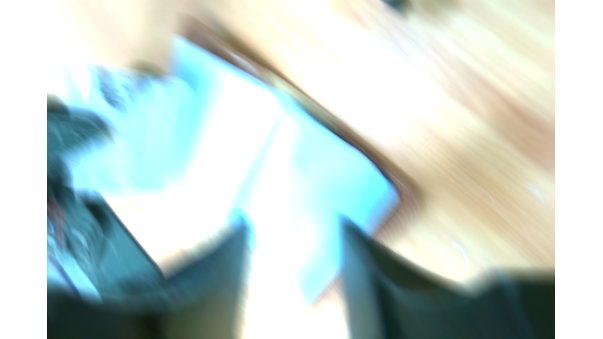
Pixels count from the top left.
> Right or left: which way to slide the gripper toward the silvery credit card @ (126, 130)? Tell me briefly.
Left!
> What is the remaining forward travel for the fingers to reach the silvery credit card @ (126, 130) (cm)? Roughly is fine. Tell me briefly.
About 5 centimeters, forward only.
